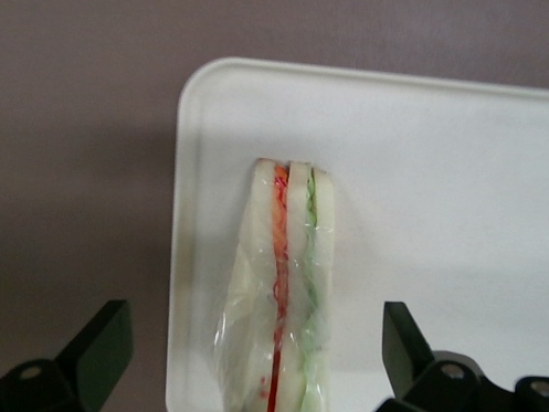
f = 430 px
(1) Figure out the three-component gripper-frame offset to the beige tray at [488, 187]. In centimeters, please.
Solution: 13.5 to the right; 2.4 up; 10.7 forward
(2) Estimate how much forward motion is left before the fingertips draw even with the sandwich at [287, 286]. In centimeters, please. Digits only.
Solution: 7.1
(3) how much do we shift the wrist sideways to center the fingers on the sandwich at [287, 286]
In centimeters, please.
Solution: 1.0 to the right
